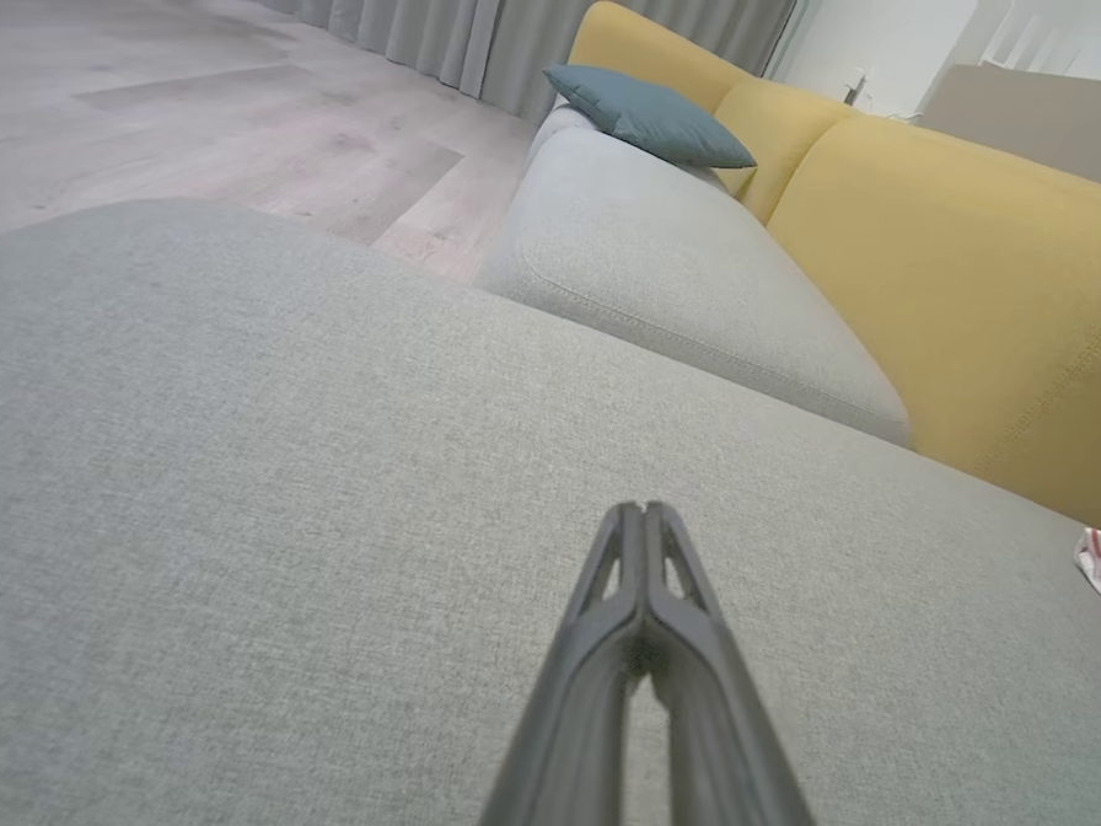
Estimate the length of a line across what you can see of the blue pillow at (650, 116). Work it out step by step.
True span ≈ 66.2 cm
Opposite edges: (545, 69), (755, 163)
Span in pixels = √((755 − 545)² + (163 − 69)²) = 230 px
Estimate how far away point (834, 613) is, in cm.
28.4
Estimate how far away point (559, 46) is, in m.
3.208
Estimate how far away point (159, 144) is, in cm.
124.0
